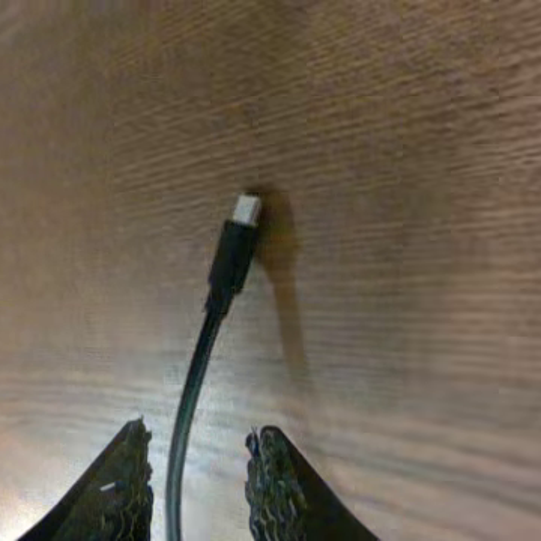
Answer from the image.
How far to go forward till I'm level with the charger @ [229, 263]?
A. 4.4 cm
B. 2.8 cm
A.
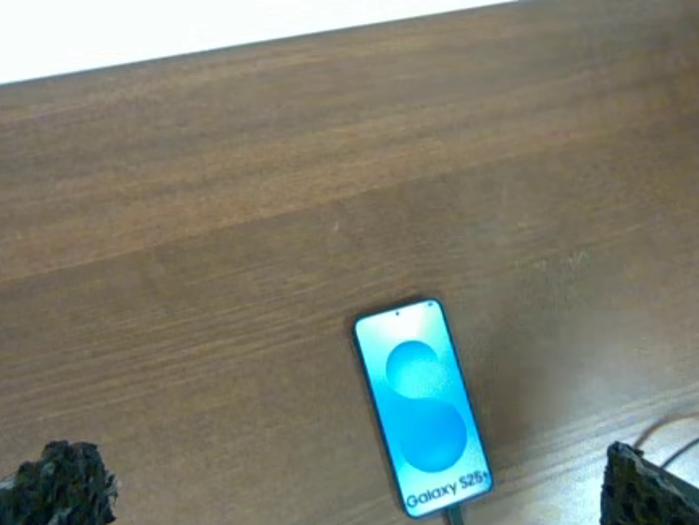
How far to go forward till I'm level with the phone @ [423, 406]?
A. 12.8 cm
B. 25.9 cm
B.
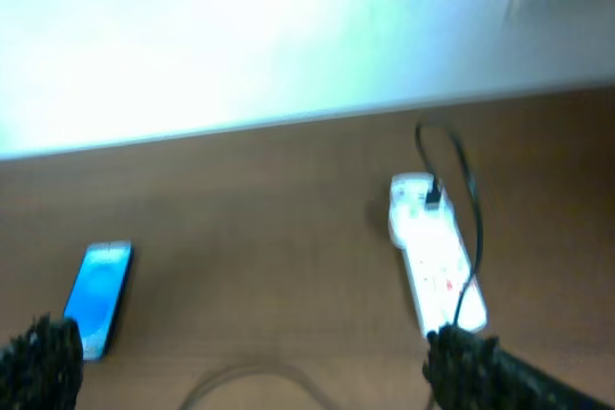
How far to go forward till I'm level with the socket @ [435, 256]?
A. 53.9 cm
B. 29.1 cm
B.
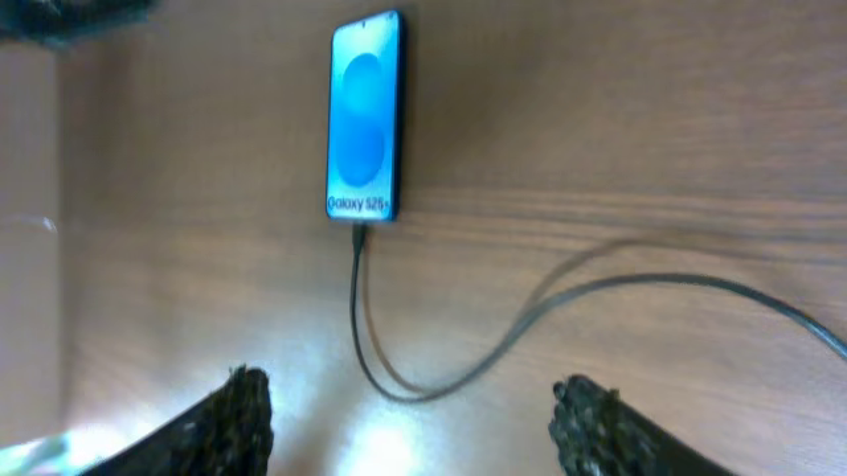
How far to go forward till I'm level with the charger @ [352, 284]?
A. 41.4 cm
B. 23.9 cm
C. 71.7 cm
B.
